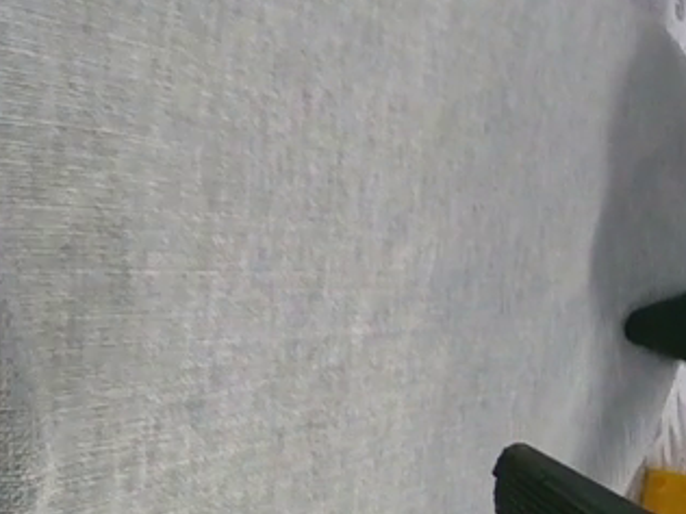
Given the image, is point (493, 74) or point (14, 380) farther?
point (493, 74)

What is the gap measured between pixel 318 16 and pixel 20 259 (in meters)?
0.105

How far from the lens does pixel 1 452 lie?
0.507 feet

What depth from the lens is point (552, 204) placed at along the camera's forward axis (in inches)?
14.66

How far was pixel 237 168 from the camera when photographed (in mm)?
206

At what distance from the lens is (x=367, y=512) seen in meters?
0.266

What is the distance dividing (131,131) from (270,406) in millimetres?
78

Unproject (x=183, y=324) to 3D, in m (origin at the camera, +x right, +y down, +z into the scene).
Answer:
(-0.034, 0.014, 0.194)

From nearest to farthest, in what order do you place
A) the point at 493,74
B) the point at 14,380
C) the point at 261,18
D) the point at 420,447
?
the point at 14,380, the point at 261,18, the point at 420,447, the point at 493,74

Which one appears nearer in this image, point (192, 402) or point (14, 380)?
point (14, 380)

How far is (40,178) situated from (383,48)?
0.402ft

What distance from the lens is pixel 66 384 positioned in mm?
167

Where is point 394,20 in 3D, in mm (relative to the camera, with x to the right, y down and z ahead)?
(13, -63, 260)

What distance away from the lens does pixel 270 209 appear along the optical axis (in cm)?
21.7

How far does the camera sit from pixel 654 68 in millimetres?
472

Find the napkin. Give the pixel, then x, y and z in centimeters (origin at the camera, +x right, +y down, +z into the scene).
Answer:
[68,135], at (-4.9, -2.2, 16.4)

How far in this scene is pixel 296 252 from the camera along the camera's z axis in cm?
22.7

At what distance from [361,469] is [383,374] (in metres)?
0.028
